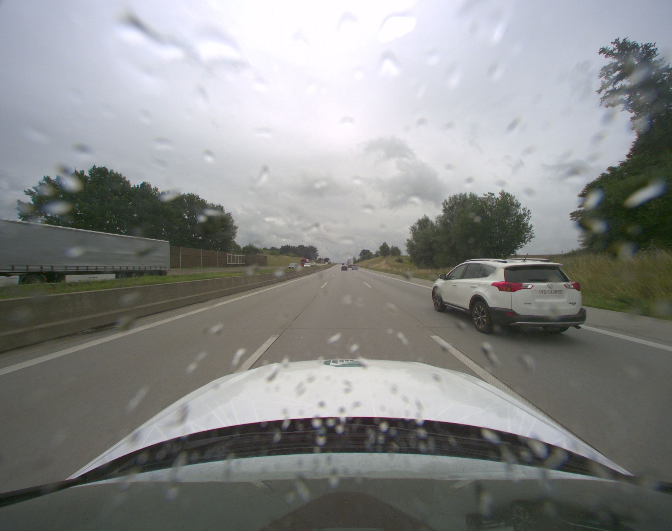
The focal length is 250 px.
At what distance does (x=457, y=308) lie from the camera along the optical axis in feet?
22.5

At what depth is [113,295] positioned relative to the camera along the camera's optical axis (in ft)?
23.6

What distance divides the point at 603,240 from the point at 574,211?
7.88m

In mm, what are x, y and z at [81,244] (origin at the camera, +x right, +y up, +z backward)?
(-18006, 1360, -17480)

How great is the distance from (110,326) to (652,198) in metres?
37.9

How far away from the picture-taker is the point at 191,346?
190 inches

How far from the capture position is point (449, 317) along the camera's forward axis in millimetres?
7281

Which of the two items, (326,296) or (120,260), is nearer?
(326,296)

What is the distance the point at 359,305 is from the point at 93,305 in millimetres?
7768

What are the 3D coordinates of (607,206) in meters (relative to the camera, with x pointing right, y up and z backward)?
(27.21, 5.77, -25.67)

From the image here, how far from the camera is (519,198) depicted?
3318 cm

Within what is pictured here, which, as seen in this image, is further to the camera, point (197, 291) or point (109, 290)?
point (197, 291)

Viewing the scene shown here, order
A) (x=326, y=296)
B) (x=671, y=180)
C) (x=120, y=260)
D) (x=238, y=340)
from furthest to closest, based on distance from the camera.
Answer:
(x=671, y=180) → (x=120, y=260) → (x=326, y=296) → (x=238, y=340)

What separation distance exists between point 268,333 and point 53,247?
1943 centimetres

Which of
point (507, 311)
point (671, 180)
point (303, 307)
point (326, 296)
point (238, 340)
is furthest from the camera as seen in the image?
point (671, 180)

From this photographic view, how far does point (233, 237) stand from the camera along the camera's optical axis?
65830mm

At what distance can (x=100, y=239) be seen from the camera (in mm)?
18882

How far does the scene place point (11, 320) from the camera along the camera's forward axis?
4.94m

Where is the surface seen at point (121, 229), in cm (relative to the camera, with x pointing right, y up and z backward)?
(-3104, 482, -3558)

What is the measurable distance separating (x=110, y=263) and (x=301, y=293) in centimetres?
1670

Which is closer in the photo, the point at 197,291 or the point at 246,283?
the point at 197,291

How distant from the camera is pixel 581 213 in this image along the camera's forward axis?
31855 mm

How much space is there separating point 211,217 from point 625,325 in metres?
67.1
